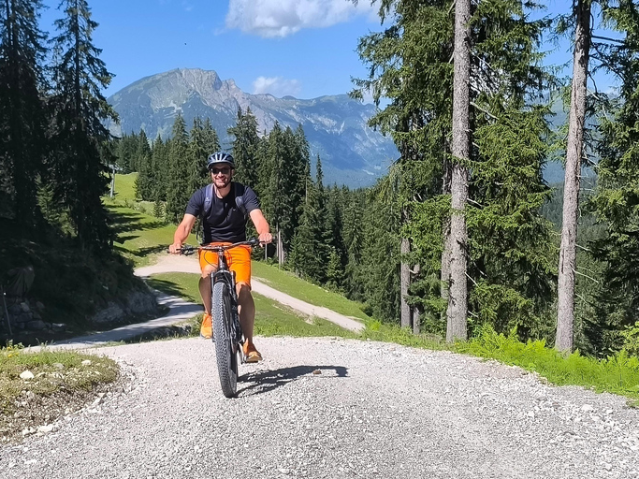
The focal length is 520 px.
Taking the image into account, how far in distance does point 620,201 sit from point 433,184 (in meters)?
5.55

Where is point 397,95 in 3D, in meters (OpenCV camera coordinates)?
(2.32, -4.29, 15.45)

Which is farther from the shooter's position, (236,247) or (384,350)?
(384,350)

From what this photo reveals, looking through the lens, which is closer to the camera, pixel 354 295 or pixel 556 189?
pixel 556 189

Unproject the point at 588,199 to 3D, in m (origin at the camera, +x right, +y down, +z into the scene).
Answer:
(6.52, -0.97, 12.57)

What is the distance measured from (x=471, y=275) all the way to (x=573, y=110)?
4719 millimetres

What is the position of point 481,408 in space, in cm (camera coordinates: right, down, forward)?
(181, 189, 580)

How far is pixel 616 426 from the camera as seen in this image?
16.6 feet

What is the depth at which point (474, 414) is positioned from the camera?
5.59m

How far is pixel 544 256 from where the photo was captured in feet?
43.3

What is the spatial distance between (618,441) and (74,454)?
16.0ft

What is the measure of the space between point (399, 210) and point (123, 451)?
47.5 ft

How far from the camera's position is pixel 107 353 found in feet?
31.4

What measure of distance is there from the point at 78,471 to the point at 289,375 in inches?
127

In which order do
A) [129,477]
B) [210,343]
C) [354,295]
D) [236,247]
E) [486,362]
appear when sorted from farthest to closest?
[354,295], [210,343], [486,362], [236,247], [129,477]

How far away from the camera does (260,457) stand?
14.4 feet

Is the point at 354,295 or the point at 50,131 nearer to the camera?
the point at 50,131

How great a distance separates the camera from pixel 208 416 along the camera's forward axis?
5.23 m

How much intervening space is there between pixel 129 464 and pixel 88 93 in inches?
1331

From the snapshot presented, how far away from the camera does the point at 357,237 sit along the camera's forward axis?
251 ft

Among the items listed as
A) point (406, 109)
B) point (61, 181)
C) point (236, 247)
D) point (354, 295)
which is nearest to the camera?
point (236, 247)

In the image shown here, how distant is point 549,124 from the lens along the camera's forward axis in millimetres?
13638

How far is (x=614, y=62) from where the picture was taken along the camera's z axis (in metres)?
11.6
